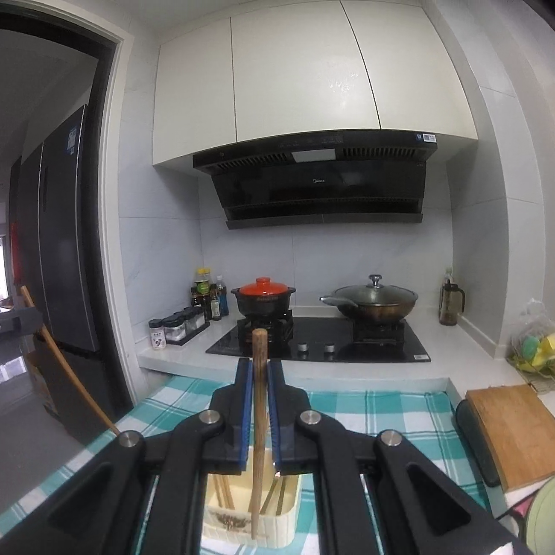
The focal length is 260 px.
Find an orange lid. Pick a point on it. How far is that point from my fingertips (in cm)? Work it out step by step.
Where the fingertips would meet: pixel (260, 367), depth ≈ 12.9 cm
Orange lid: pixel (263, 286), depth ≈ 97.7 cm
Ahead = object depth − fingertip depth = 97.7 − 12.9 = 84.8 cm
Right of the fingertips ≈ 2.0 cm
Down from the fingertips ≈ -7.0 cm
Total distance = √(ahead² + right² + down²) = √(84.8² + 2.0² + (-7.0)²) = 85.1 cm
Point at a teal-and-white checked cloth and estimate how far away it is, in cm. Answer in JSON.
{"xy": [422, 417], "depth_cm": 50.1}
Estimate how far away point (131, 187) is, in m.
0.826
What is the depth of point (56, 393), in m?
1.183
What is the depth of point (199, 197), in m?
1.289
